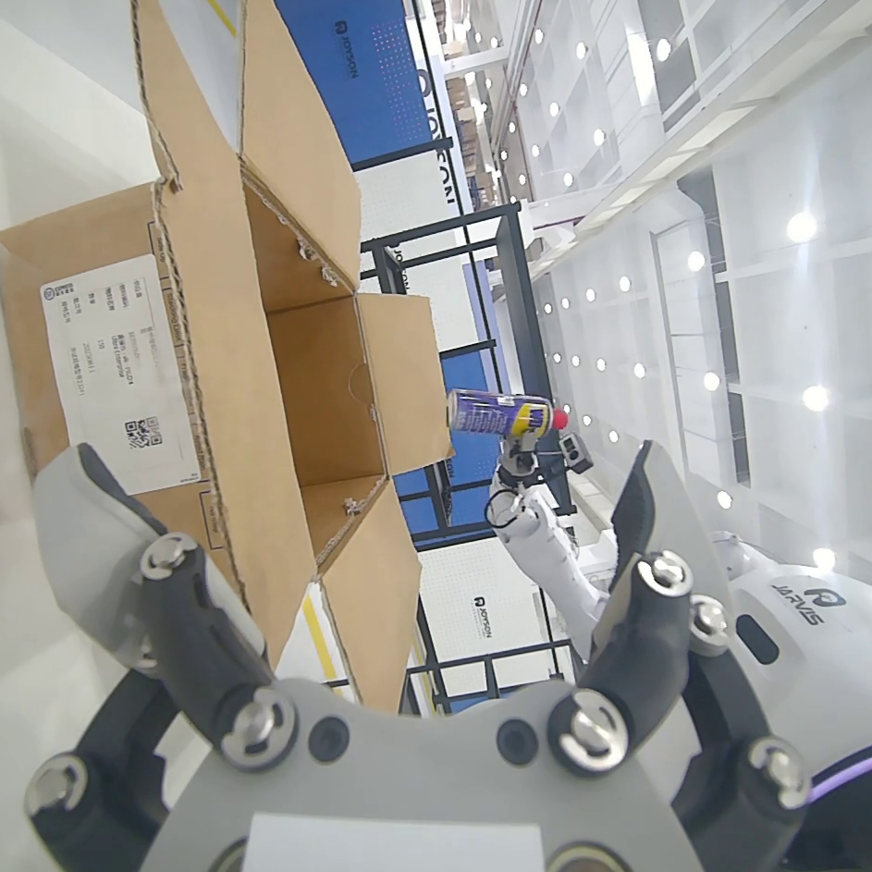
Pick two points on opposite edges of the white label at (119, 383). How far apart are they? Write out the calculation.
Actual size ≈ 12.7 cm
Opposite edges: (95, 269), (142, 491)
Apparent size = √((142 − 95)² + (491 − 269)²) = 227 px
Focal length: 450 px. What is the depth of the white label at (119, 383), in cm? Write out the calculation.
Depth = focal length × actual size ÷ apparent size = 450 × 12.7 ÷ 227 = 25.2 cm
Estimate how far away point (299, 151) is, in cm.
31.0
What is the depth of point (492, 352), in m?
3.230
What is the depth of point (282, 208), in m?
0.290
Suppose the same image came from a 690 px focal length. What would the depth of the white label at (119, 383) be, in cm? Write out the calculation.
Depth = focal length × actual size ÷ apparent size = 690 × 12.7 ÷ 227 = 38.6 cm
